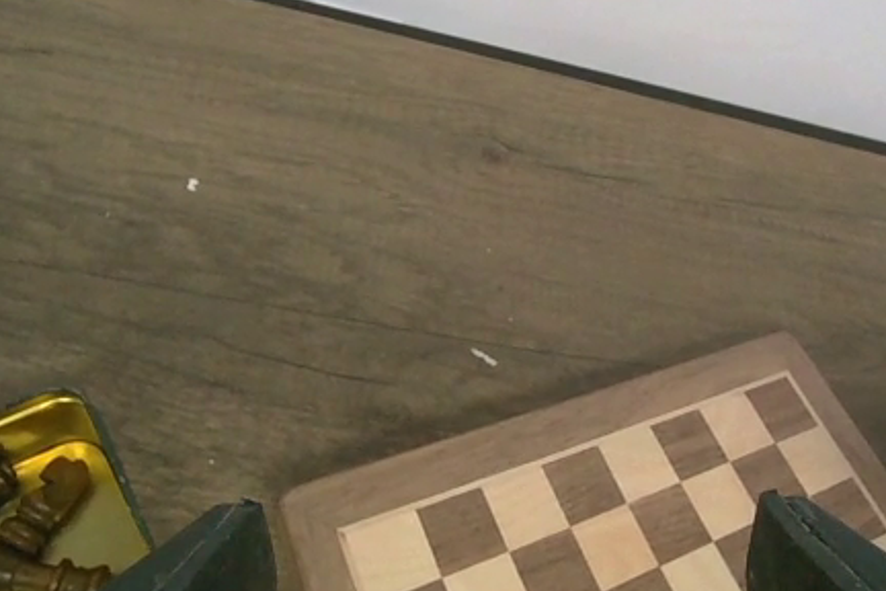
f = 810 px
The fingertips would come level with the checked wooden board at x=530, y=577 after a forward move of 7 inches.
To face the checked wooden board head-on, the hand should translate 0 inches right and 7 inches down.
